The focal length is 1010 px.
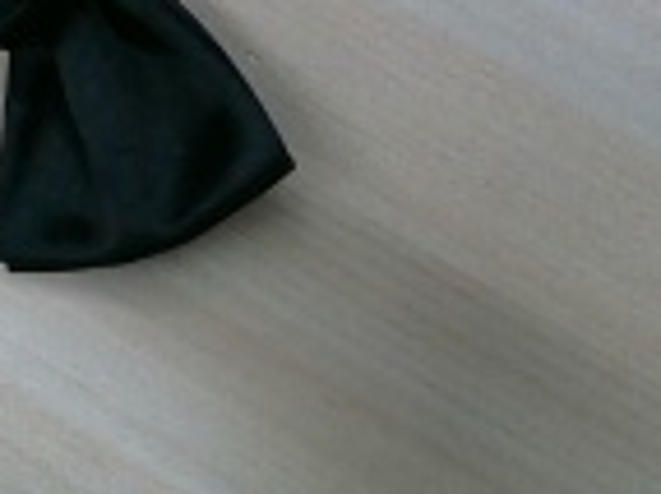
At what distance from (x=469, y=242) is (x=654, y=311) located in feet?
0.096

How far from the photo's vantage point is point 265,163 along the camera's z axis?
14.5 centimetres

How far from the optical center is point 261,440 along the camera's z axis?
15.6 cm

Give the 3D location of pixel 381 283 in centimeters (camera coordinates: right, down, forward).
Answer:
(0.8, 0.5, 15.5)

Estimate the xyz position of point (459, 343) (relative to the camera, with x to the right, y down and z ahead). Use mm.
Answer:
(19, 14, 155)

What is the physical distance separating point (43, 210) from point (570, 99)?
8.1 cm

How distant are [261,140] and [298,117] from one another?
0.013m

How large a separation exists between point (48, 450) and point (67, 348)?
0.016 m

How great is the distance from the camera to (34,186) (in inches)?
5.79

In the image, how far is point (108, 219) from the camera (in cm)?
14.4

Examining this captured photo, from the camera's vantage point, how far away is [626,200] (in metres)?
0.154

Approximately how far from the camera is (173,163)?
0.472 feet

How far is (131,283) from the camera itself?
15.6cm

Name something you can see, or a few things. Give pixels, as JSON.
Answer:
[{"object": "black bow tie", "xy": [67, 48]}]

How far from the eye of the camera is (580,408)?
0.508 ft
